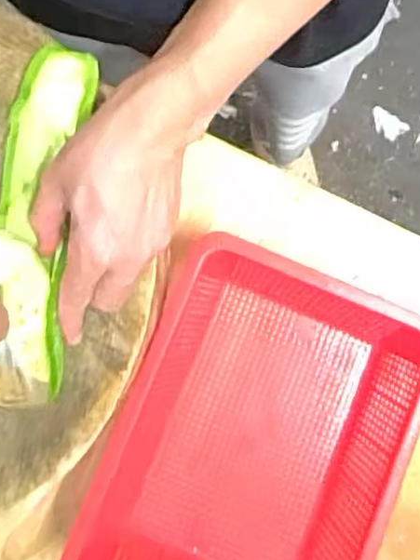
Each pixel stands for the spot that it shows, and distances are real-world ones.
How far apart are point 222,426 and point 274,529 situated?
99mm

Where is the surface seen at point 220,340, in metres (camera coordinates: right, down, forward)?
(0.011, 0.054, 0.608)

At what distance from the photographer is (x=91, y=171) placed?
0.38 meters

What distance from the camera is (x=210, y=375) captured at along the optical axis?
607 millimetres

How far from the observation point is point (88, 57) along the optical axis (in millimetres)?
424

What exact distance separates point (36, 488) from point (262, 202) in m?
0.32

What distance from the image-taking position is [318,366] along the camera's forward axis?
60.9cm

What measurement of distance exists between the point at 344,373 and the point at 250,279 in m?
0.12

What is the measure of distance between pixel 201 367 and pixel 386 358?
0.555 ft

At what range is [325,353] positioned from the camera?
61.0cm

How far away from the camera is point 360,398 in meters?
0.60

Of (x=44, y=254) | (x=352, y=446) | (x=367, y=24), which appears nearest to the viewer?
(x=44, y=254)

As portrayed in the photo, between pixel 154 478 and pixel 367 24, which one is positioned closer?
pixel 367 24

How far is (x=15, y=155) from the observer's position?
0.44 m

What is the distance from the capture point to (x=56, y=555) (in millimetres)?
621

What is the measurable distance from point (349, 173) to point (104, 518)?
98.2cm

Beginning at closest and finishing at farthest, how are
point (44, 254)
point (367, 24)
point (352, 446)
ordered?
point (44, 254)
point (367, 24)
point (352, 446)

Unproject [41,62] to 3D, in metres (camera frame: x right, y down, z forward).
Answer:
(-0.118, -0.152, 0.431)

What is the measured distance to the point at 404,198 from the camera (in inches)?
53.71

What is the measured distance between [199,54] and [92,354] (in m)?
0.23

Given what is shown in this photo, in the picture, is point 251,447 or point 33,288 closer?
point 33,288

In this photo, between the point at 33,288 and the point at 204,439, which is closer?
the point at 33,288

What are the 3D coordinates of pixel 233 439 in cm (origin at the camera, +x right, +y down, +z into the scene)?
(2.3, 14.1, 61.2)
